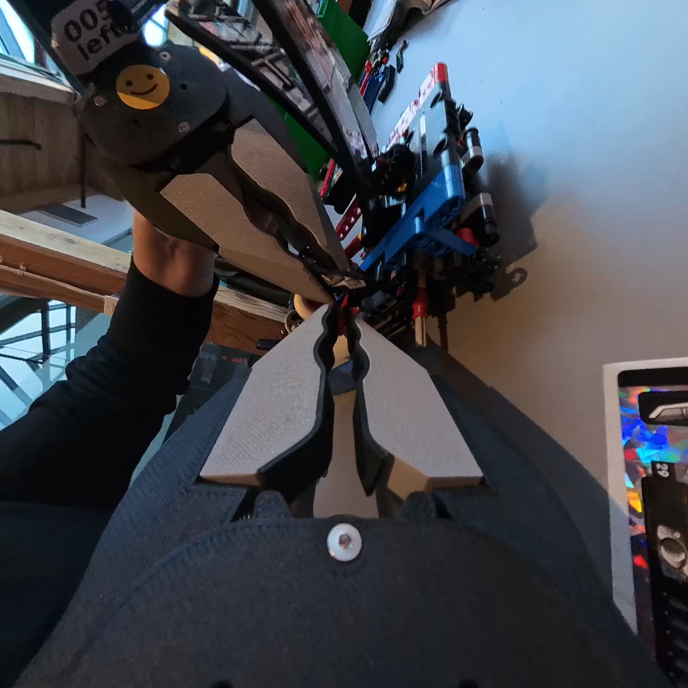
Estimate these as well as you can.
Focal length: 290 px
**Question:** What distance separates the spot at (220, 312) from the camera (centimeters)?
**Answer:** 109.1 centimeters

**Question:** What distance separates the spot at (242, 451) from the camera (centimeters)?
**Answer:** 6.9 centimeters

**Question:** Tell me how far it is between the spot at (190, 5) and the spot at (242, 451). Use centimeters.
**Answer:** 12.2 centimeters

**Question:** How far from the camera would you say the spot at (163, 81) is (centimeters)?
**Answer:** 14.6 centimeters

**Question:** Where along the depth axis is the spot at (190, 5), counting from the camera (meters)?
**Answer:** 0.080 meters

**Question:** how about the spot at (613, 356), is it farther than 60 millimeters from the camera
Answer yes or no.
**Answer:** Yes

